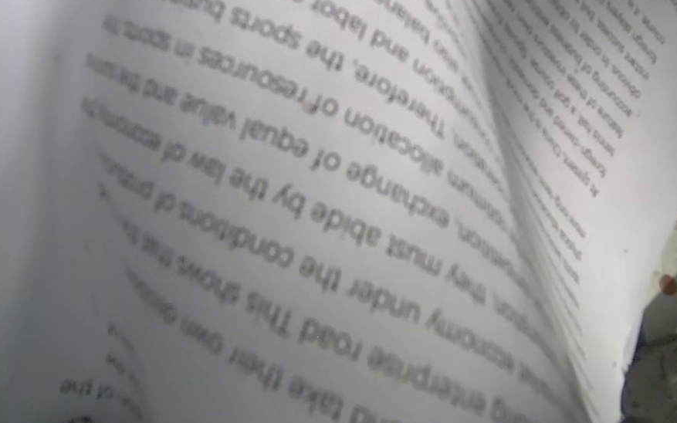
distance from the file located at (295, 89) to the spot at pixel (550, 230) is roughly 95 mm
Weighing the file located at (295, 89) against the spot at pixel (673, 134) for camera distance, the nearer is the file located at (295, 89).
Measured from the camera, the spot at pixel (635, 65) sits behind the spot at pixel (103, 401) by 55 mm.
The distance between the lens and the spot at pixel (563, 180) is 142 mm.
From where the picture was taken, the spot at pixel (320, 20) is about 74 mm away.
